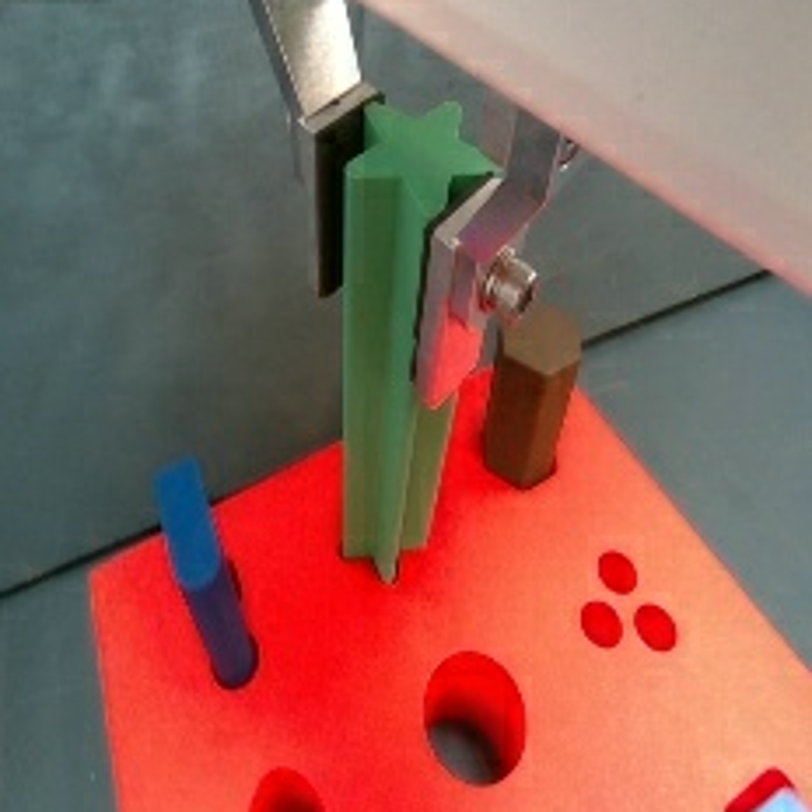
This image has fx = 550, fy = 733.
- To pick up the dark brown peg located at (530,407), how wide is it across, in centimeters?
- 3.1 cm
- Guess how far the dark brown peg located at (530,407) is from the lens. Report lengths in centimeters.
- 21.3 cm
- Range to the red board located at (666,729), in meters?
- 0.186 m
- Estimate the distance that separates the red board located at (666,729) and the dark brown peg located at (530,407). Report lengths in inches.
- 3.8 in
